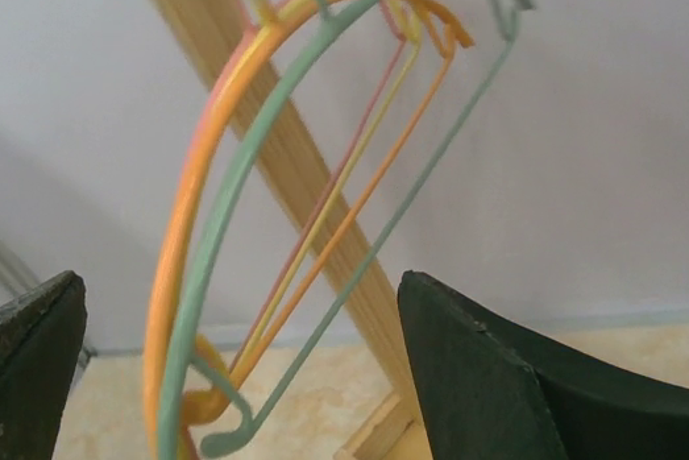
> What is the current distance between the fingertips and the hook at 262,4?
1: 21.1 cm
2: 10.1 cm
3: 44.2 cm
1: 21.1 cm
